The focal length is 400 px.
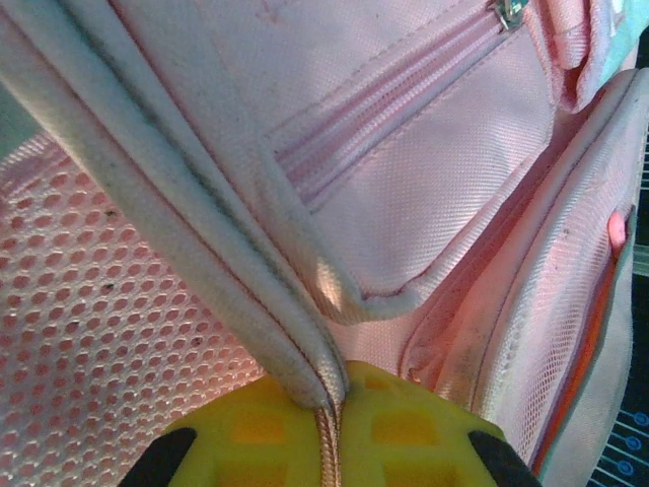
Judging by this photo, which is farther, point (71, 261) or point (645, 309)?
point (645, 309)

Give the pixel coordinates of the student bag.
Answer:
[426, 172]

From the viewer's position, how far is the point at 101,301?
71mm

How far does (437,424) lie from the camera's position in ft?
0.210

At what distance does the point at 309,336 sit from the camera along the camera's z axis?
7.1 centimetres

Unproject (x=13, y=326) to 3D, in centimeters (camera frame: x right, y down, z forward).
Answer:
(-5.1, 1.4, 6.4)

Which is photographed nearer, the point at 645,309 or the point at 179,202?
the point at 179,202

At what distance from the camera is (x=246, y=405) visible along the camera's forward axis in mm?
71

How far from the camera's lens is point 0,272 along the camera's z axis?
0.200ft

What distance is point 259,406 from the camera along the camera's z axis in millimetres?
70

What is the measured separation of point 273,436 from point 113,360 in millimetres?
36

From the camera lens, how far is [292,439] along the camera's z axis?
0.198 feet

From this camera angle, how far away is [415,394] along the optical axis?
7.4 centimetres

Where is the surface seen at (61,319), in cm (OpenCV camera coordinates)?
(-4.6, 1.3, 6.8)

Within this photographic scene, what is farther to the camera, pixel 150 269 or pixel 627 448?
pixel 627 448
